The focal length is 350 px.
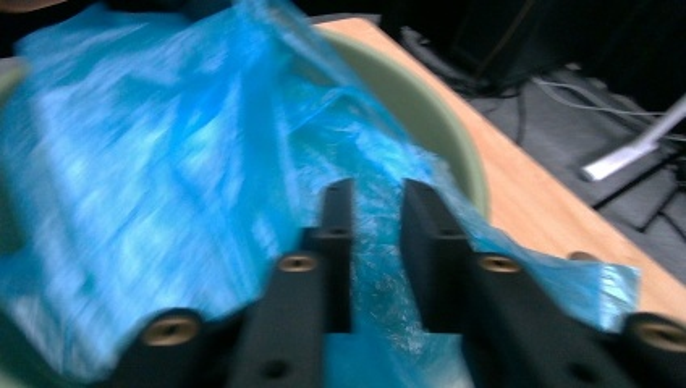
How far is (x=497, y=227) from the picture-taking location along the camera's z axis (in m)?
0.395

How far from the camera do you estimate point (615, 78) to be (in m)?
1.757

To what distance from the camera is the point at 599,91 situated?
180.4cm

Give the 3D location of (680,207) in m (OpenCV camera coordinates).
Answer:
(1.317, 0.055, 1.363)

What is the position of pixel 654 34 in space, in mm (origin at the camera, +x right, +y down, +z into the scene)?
(1404, -716, 1575)

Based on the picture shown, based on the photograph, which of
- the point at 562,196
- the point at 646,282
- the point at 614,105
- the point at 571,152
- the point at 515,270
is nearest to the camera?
the point at 515,270

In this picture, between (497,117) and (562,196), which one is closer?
(562,196)

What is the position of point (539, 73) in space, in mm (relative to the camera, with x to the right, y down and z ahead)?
(990, -603, 1753)

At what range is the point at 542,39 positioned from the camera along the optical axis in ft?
4.835

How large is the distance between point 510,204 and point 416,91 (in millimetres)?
287

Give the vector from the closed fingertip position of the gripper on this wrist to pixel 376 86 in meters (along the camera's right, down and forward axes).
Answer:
(0.011, -0.071, 0.099)

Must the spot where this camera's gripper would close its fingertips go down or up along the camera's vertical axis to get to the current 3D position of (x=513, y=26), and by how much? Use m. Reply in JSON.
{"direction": "up", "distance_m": 0.665}

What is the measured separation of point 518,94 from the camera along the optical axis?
5.549 feet

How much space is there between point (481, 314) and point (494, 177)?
417mm

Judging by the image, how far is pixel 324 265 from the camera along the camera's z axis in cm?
7.1

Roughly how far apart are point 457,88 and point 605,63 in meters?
0.827

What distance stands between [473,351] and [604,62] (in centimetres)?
224.3

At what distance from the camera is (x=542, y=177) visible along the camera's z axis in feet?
1.502

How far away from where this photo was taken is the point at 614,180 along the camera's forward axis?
1.417 meters

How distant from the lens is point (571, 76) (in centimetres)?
186.3

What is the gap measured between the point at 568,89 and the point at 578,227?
1.743 metres

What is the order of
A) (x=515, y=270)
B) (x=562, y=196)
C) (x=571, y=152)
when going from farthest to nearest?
1. (x=571, y=152)
2. (x=562, y=196)
3. (x=515, y=270)

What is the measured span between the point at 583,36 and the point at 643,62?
11.36 inches

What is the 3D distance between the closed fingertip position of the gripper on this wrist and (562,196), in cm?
42.4

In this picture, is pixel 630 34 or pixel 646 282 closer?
pixel 646 282

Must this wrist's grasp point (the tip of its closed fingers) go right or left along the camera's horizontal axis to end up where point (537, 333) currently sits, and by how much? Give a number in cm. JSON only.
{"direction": "right", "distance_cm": 2.0}
